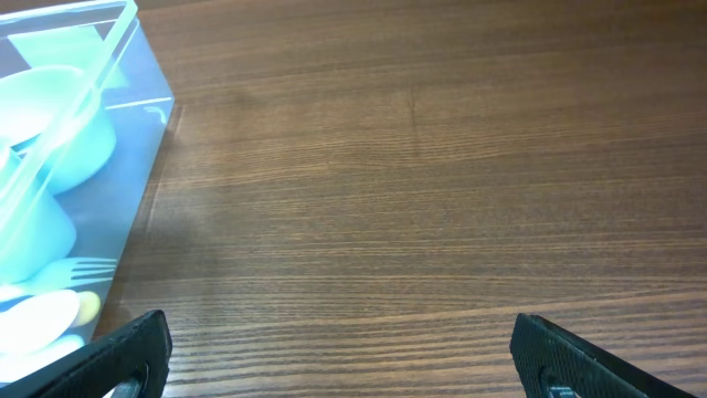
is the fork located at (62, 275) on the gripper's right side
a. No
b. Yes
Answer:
a
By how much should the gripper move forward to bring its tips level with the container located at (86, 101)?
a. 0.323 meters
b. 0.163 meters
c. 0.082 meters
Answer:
b
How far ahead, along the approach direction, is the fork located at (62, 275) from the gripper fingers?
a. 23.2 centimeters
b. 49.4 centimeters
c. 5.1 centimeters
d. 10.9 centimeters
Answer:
d
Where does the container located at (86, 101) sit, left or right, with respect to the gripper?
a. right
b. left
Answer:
b
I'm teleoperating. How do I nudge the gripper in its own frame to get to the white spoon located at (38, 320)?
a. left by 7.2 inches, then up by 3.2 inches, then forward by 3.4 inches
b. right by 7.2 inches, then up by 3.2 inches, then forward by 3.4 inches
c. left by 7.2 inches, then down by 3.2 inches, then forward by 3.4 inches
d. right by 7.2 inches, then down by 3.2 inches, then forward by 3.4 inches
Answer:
c
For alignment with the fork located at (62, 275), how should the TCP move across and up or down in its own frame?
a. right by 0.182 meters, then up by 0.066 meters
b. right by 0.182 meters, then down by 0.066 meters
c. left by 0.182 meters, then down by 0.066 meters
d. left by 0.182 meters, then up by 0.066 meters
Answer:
c
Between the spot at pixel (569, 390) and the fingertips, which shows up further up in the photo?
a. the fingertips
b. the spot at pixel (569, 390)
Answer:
a
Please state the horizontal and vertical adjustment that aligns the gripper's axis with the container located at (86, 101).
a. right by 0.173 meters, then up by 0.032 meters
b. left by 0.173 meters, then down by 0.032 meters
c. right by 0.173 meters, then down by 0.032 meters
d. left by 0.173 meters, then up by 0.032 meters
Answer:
d
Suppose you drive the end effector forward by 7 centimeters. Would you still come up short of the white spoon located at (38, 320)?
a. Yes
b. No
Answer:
a
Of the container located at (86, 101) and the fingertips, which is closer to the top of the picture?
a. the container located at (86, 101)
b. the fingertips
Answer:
a
